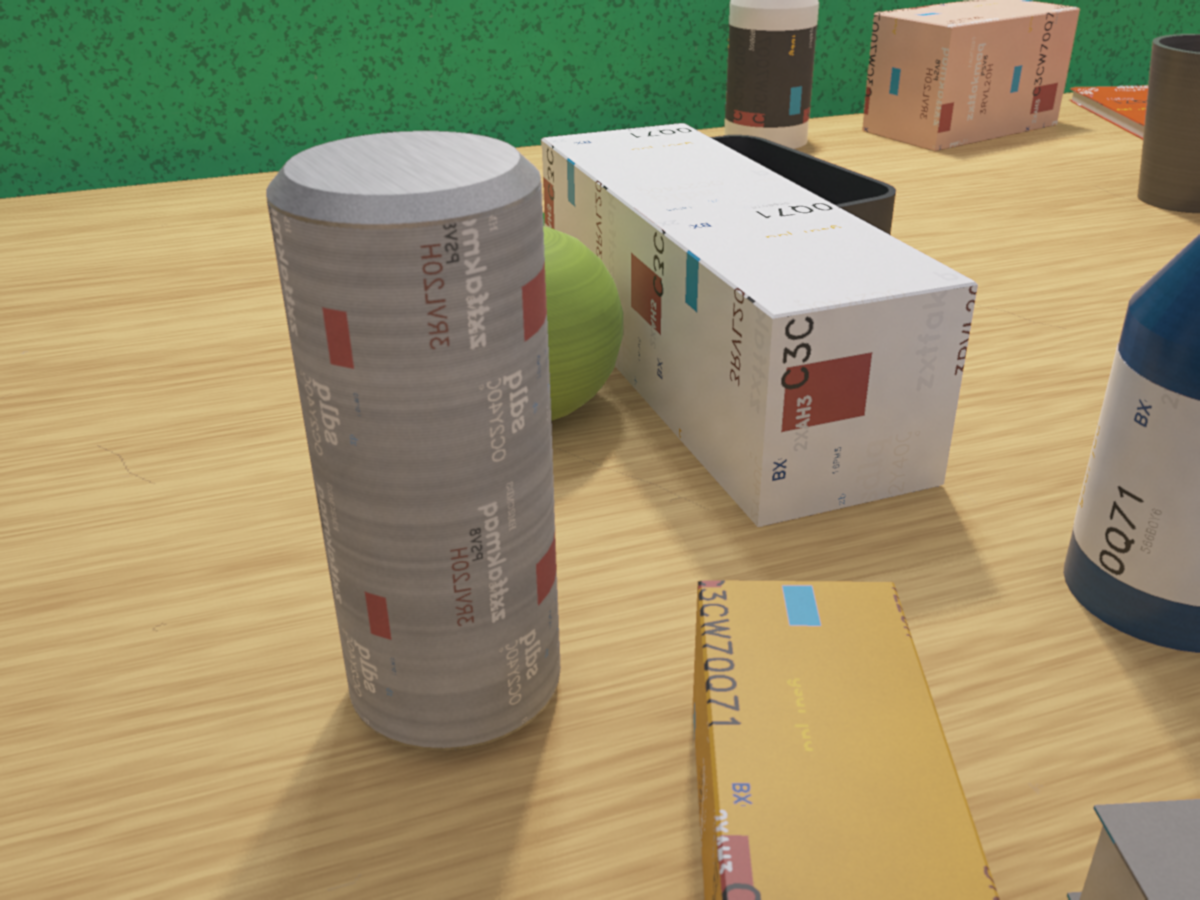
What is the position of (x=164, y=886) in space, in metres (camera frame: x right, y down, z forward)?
(-0.090, 0.091, 0.227)

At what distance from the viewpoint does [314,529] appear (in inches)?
13.41

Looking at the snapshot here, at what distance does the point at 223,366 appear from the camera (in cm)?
44.4

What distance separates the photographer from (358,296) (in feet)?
0.649

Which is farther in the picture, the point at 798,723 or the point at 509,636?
the point at 509,636

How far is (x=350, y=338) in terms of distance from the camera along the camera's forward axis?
0.665 feet

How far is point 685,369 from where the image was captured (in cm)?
36.9

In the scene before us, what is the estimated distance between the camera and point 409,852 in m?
0.233

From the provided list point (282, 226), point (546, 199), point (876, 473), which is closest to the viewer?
point (282, 226)

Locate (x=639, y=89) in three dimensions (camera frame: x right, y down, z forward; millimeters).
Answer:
(28, -260, 787)

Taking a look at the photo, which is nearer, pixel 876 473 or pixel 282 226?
pixel 282 226

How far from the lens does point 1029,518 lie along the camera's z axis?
34.1cm

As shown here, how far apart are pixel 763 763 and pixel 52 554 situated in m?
0.236

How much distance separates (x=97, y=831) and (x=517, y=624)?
102 millimetres

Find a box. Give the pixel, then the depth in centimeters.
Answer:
(967, 71), 70.0 centimeters

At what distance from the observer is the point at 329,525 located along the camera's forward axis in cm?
23.4

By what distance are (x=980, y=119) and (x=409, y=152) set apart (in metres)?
0.608

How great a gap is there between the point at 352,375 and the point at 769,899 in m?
0.118
